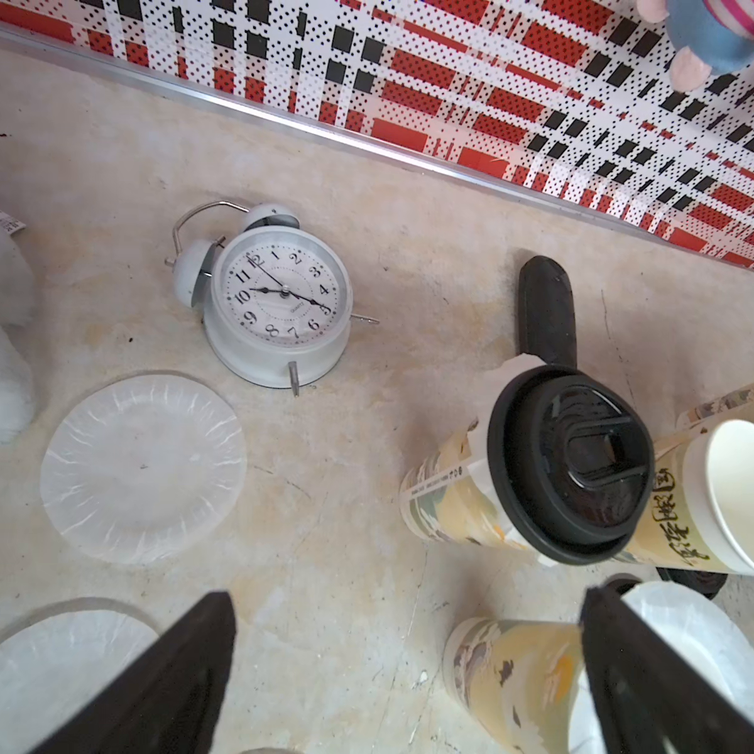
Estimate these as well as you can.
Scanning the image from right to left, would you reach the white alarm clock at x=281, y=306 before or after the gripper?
After
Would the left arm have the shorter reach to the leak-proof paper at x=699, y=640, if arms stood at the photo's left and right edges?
No
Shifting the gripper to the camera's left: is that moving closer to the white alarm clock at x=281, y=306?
Yes
